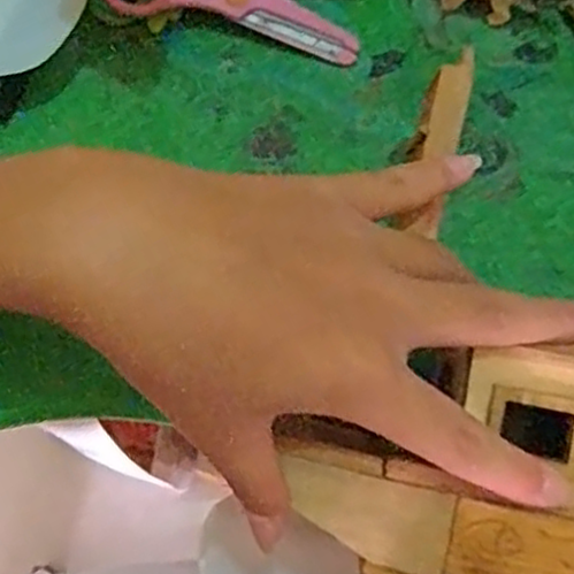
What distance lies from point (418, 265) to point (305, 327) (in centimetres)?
4.8

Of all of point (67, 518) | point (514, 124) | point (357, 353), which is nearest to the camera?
point (357, 353)

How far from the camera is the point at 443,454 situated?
23.0 centimetres

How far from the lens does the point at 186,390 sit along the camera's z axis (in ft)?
0.67

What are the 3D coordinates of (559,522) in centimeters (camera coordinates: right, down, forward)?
(7.9, 6.9, 25.1)

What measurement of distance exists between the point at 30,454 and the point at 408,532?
75.9cm

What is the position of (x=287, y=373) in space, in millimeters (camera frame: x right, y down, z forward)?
(0, 22, 207)

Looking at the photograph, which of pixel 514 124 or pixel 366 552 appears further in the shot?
pixel 514 124

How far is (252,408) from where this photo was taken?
21.2 centimetres

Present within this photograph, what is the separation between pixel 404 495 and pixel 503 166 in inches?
6.62

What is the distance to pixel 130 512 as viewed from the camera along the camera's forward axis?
3.100 feet

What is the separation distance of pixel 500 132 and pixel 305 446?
0.19m

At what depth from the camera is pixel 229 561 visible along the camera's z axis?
16.86 inches

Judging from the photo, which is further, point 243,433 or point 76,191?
point 243,433

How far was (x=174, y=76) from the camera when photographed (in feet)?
1.19

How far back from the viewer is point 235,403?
208mm

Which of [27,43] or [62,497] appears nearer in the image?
[27,43]

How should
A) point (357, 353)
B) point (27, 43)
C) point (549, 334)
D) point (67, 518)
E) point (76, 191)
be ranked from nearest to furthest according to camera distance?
point (76, 191), point (357, 353), point (549, 334), point (27, 43), point (67, 518)

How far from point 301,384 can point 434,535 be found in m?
0.08

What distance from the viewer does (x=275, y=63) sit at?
0.37m

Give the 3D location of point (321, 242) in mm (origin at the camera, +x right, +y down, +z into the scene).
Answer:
(9, -12, 219)

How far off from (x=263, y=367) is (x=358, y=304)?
0.108 feet

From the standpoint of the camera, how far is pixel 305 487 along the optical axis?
0.26 metres
